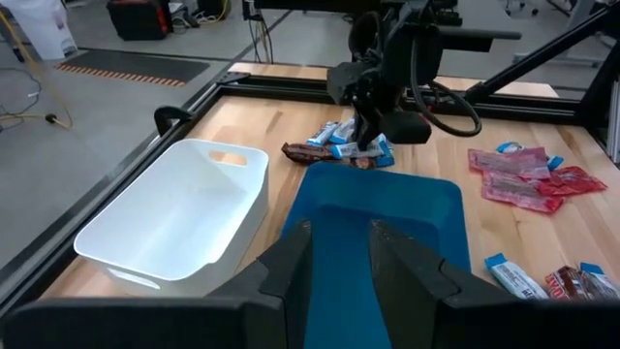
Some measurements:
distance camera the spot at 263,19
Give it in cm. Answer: 103.8
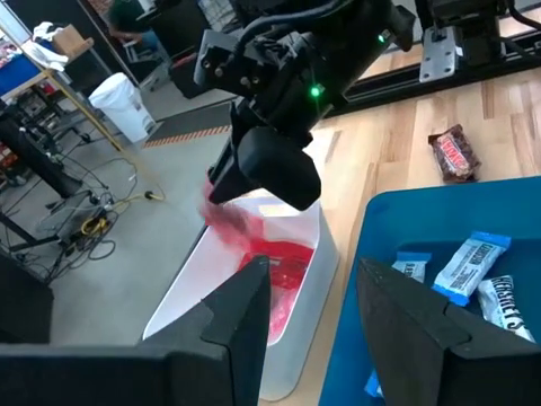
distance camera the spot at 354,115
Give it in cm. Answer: 61.3
